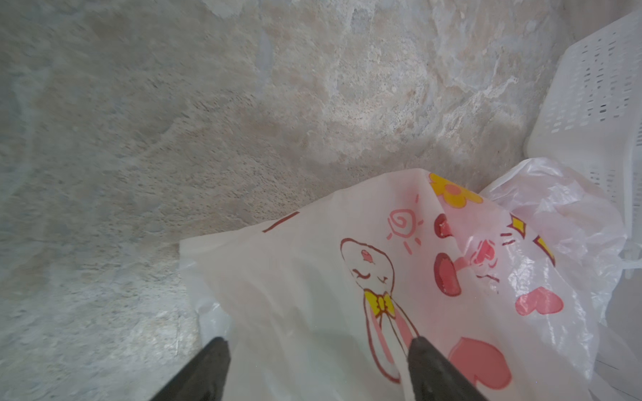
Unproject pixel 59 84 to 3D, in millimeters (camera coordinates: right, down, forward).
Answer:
(-107, -45, 100)

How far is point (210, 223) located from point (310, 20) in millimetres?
132

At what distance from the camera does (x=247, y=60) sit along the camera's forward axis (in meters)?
0.137

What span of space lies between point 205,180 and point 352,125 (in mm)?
108

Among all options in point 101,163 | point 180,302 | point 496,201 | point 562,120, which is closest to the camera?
point 101,163

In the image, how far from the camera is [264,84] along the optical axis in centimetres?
14.4

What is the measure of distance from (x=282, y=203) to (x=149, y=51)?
9.7 centimetres

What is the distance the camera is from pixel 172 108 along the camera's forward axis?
12.1 cm

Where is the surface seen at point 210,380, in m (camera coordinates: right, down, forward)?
(-0.035, 0.053, 0.075)

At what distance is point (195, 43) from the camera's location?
12.3 centimetres

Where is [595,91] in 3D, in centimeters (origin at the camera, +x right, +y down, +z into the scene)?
(33.5, -12.5, 29.5)

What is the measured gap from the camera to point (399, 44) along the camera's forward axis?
0.643ft

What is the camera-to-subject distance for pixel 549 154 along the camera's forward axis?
0.317 metres

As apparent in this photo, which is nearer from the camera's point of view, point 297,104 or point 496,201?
point 297,104

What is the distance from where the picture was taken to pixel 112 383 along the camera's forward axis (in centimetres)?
11.9

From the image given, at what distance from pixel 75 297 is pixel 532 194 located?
0.347m

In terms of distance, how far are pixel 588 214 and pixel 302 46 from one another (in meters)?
0.296

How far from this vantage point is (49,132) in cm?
9.9

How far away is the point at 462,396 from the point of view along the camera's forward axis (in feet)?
0.200

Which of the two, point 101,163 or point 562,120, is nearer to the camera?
point 101,163

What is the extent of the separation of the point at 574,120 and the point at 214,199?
0.421 metres

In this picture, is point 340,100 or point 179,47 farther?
point 340,100

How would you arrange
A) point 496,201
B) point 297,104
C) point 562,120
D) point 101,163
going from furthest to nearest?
point 562,120 → point 496,201 → point 297,104 → point 101,163
